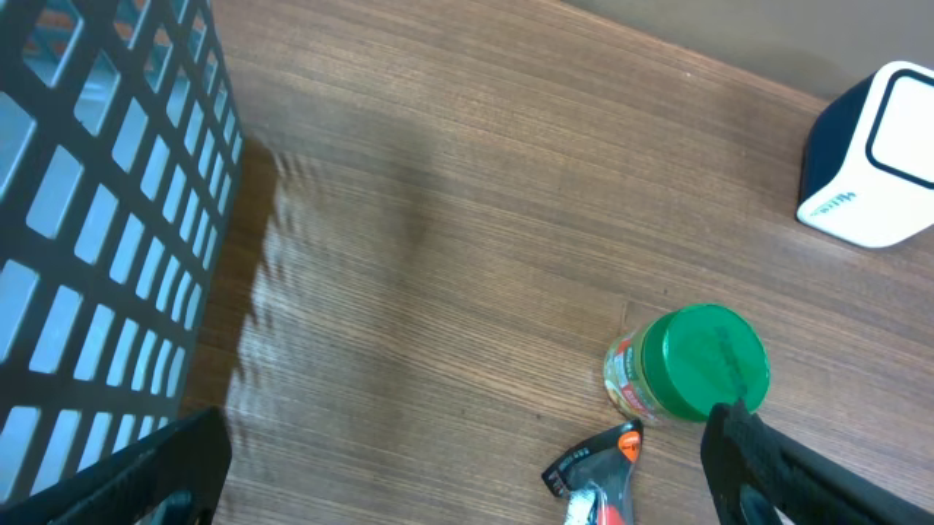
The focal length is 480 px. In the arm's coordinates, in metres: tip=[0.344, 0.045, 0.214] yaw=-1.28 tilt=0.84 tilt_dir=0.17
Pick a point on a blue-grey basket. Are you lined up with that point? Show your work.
Blue-grey basket: at (121, 137)
Spot straight below the gripper: (416, 444)
Offset right in the picture ≈ -0.119 m
Offset up in the picture ≈ 0.099 m
Picture right, in the arm's axes = (cos(yaw), sin(yaw)) = (cos(-1.28), sin(-1.28)) = (0.287, -0.958)
Picture up, in the arm's axes = (-sin(yaw), cos(yaw)) = (0.958, 0.287)
Move = offset right × picture right + offset up × picture up = -0.119 × (0.287, -0.958) + 0.099 × (0.958, 0.287) = (0.061, 0.142) m
Goal = tip + move = (0.344, 0.045) + (0.061, 0.142) = (0.405, 0.187) m
Distance to move = √(0.061² + 0.142²) = 0.155 m
Lined up (within 0.02 m)? 0.155 ≥ 0.02, so no
